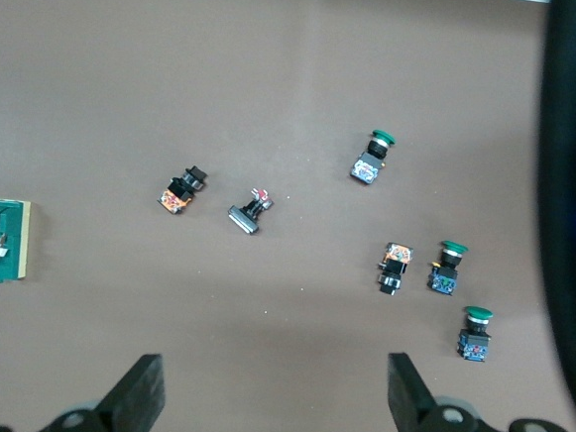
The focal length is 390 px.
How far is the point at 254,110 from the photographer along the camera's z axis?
0.603 metres

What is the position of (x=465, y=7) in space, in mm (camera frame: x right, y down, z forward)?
(276, -325, 592)

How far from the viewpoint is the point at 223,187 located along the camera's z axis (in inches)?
23.78

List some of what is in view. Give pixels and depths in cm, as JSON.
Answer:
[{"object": "load switch", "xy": [6, 241], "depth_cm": 57.9}]

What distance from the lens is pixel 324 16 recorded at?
599 mm

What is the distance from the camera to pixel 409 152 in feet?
1.953

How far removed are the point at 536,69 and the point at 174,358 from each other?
0.729 m

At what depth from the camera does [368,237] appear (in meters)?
0.597

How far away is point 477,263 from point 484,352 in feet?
0.447

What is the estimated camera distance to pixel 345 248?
0.598 meters

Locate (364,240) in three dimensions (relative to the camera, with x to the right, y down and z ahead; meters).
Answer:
(0.120, 0.038, 0.597)

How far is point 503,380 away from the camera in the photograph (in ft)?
1.934

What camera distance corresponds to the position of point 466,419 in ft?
0.324

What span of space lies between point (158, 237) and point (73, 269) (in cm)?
14.4

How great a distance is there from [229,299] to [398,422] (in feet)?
1.617
